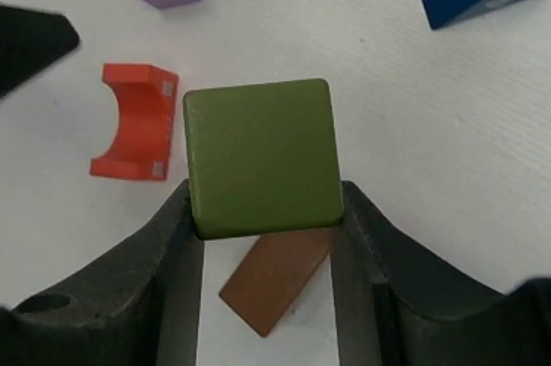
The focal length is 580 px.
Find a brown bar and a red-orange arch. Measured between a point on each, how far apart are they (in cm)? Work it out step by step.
Brown bar: pixel (275, 279), depth ~ 25.7 cm
Red-orange arch: pixel (136, 123), depth ~ 31.4 cm
Difference across the image ~ 10.1 cm
Depth difference = 31.4 - 25.7 = 5.7 cm
Straight-line distance = sqrt(difference across the image**2 + depth difference**2) = sqrt(10.1**2 + 5.7**2) = 11.6 cm
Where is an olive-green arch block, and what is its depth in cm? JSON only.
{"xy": [262, 155], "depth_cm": 11.8}
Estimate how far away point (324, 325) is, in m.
0.276
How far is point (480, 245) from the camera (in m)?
0.258
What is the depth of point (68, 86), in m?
0.347
